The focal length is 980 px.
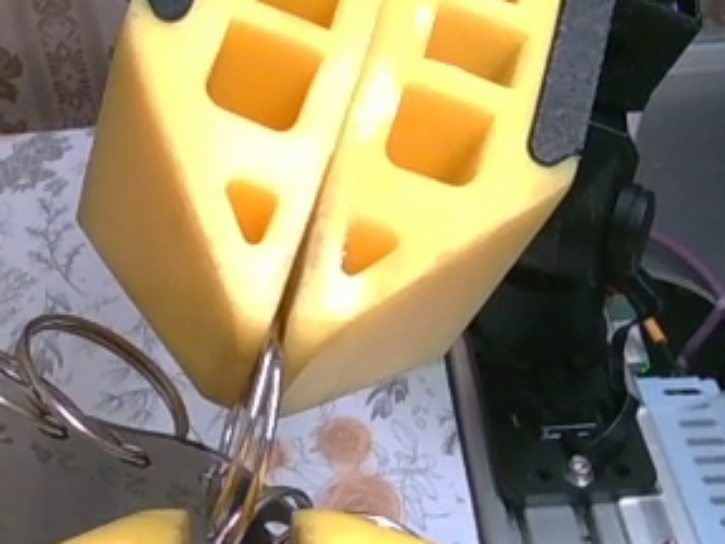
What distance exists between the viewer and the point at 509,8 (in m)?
0.11

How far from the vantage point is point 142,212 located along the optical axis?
3.98 inches

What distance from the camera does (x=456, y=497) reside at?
47.8 cm

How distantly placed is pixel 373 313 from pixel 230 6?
0.04 metres

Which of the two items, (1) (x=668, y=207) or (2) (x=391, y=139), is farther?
(1) (x=668, y=207)

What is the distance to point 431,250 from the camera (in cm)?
9.9

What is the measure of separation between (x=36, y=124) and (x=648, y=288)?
0.50 metres

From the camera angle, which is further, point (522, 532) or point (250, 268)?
point (522, 532)

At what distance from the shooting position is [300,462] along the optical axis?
49.3 cm

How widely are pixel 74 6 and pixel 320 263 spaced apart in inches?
27.38

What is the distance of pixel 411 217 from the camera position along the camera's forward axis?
0.10 meters

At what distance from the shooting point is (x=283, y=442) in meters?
0.50

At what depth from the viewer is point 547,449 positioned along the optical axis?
0.49 m

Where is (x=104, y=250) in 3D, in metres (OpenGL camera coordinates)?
(-0.030, 0.002, -0.110)

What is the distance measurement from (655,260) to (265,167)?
52.9 centimetres

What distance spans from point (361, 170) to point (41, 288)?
0.53m

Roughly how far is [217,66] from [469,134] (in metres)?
0.03

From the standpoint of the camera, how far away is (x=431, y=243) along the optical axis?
3.92 inches

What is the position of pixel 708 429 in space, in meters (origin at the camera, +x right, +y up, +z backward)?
(0.164, -0.074, -0.506)

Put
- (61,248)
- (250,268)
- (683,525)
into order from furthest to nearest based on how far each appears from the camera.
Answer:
1. (61,248)
2. (683,525)
3. (250,268)

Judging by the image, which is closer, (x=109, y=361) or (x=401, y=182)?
(x=401, y=182)

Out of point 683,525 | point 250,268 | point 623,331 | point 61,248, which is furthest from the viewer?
point 61,248

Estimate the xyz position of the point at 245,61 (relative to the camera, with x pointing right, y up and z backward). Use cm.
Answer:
(-1.3, 2.3, -10.3)
